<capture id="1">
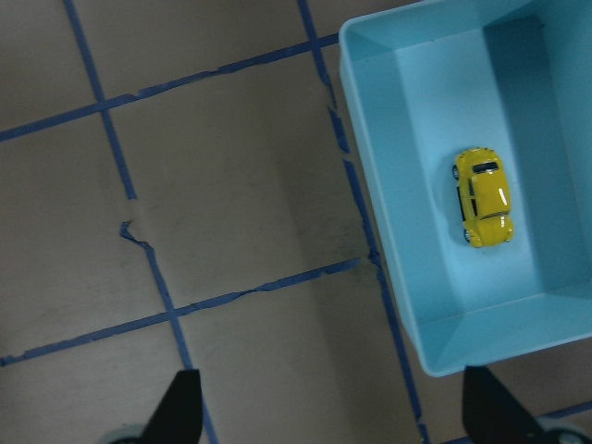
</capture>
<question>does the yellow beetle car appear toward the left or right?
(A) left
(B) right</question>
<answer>B</answer>
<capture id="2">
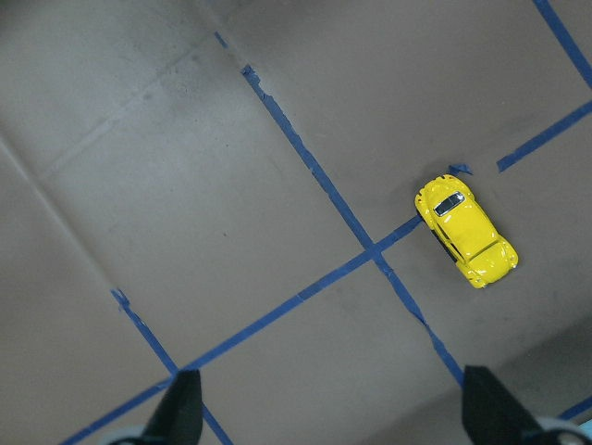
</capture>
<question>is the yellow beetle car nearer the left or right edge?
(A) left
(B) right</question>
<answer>B</answer>
